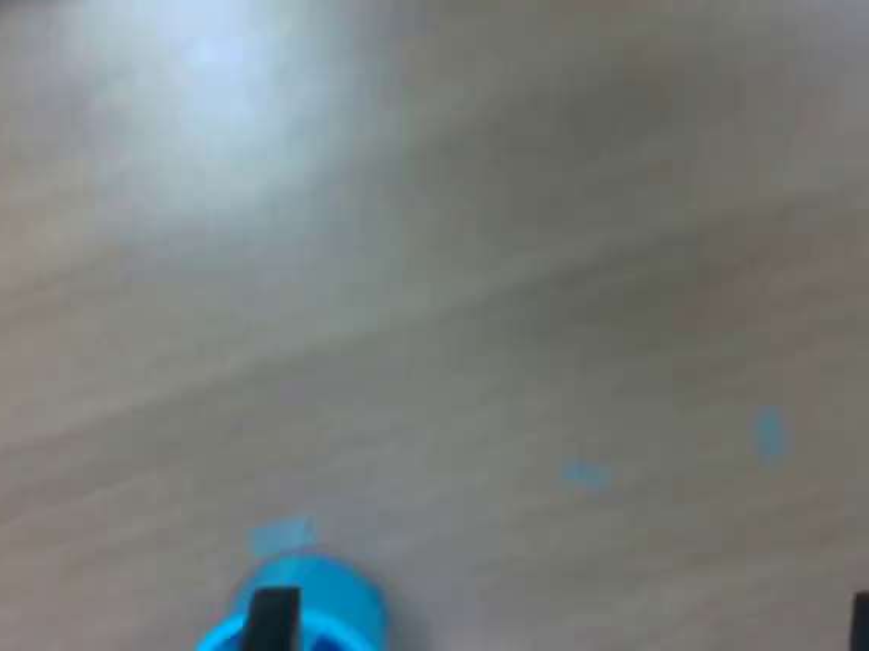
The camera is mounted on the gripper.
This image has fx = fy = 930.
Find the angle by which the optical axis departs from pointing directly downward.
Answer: 13°
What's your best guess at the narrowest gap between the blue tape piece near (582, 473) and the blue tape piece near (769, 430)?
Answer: 0.075 m
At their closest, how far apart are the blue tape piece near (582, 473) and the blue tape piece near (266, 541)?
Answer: 0.132 m
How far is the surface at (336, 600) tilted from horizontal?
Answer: 84°
